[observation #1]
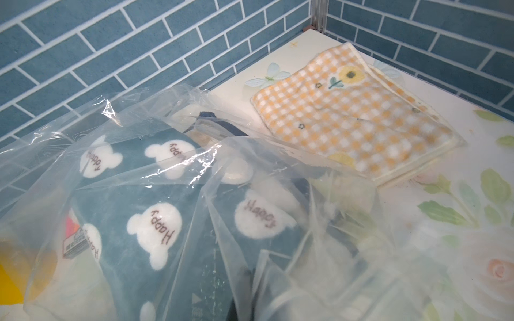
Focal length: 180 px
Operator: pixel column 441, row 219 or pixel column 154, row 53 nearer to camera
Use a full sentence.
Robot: In the comparison between pixel column 441, row 219 and pixel column 154, row 53, the closer to the camera is pixel column 441, row 219.
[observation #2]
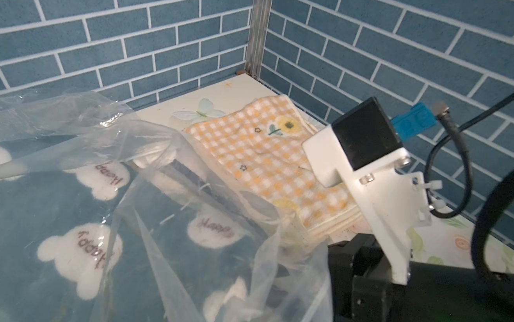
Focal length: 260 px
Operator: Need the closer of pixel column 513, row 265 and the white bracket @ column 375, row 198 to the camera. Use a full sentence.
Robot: The nearer to the camera, of pixel column 513, row 265 and the white bracket @ column 375, row 198, is the white bracket @ column 375, row 198.
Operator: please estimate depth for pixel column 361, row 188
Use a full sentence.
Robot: Pixel column 361, row 188 sits 0.142 meters from the camera.
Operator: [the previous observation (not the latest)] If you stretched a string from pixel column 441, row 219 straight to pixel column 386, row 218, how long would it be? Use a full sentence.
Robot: Measured point to point, pixel column 441, row 219 and pixel column 386, row 218 are 0.069 meters apart.
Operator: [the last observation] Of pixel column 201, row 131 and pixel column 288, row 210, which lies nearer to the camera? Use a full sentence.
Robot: Comparing pixel column 201, row 131 with pixel column 288, row 210, the nearer to the camera is pixel column 288, row 210.
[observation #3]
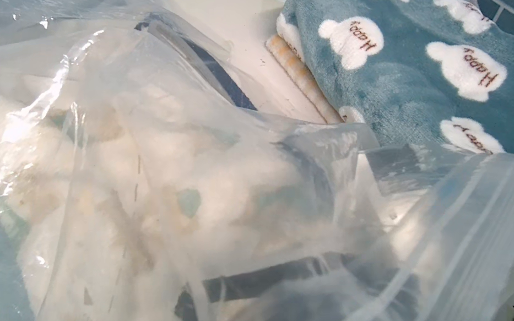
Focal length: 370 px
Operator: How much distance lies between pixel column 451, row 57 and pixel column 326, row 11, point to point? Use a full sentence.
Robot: A straight line from pixel column 451, row 57 to pixel column 326, row 11 would be 0.135 meters long.
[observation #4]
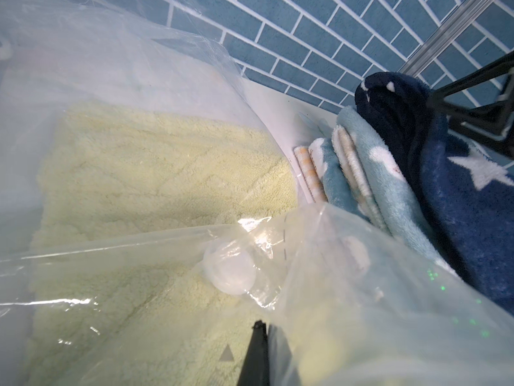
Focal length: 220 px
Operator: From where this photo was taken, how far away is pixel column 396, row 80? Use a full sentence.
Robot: Pixel column 396, row 80 lies at roughly 0.262 meters from the camera.
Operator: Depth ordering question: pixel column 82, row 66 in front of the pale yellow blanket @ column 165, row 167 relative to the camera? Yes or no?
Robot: no
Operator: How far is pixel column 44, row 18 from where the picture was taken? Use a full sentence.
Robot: Measured from the camera, pixel column 44, row 18 is 0.270 meters away.
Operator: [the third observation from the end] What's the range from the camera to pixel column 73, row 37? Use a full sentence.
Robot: As far as I can tell, pixel column 73, row 37 is 0.433 meters from the camera.
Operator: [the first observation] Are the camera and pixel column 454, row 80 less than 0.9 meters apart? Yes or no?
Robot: yes
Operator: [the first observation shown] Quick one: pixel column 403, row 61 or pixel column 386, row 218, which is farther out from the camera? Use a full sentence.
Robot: Looking at pixel column 386, row 218 and pixel column 403, row 61, the one further back is pixel column 403, row 61.
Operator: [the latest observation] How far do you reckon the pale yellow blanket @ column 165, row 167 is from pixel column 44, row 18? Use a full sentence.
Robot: The vector from the pale yellow blanket @ column 165, row 167 to pixel column 44, row 18 has a length of 0.238 meters.
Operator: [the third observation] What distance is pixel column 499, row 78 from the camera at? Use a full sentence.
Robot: The distance from the camera to pixel column 499, row 78 comes out to 0.361 meters.
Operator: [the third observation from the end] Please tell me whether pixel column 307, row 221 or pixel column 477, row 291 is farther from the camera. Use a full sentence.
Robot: As for pixel column 307, row 221 and pixel column 477, row 291, the farther away is pixel column 307, row 221.
